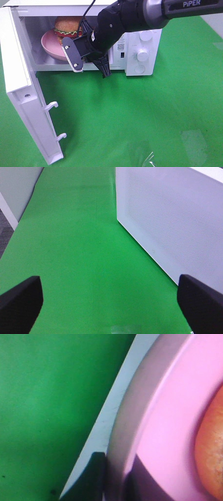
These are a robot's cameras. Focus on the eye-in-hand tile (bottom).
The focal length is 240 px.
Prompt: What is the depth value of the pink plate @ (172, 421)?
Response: 0.143 m

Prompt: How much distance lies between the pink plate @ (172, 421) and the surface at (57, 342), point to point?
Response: 0.121 m

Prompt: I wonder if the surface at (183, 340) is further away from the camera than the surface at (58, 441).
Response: no

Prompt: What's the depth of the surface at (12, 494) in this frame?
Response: 0.216 m

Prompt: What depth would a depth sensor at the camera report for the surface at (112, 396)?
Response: 0.217 m

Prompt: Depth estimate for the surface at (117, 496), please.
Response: 0.098 m

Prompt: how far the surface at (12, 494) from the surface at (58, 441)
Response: 0.058 m

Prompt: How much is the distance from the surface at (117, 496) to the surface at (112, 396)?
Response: 0.129 m

